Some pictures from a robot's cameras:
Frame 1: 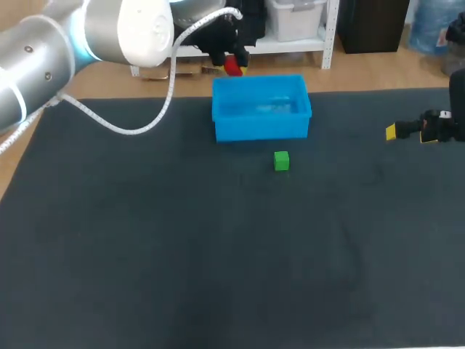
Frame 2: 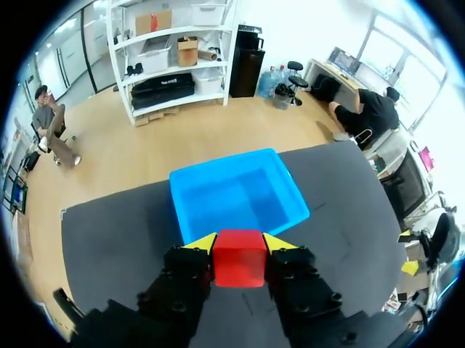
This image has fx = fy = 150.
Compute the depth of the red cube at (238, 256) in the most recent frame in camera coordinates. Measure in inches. I'd say 3.4 in.
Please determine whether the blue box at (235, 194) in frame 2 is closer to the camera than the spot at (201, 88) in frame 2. yes
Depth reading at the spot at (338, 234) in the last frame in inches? Roughly 12.7 in.
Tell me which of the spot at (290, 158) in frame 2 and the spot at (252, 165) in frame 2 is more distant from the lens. The spot at (290, 158) in frame 2 is deeper.
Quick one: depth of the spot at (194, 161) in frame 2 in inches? 48.4 in, roughly.
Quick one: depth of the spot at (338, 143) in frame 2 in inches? Maybe 20.2 in.
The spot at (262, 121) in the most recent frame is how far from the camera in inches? Roughly 64.2 in from the viewpoint.
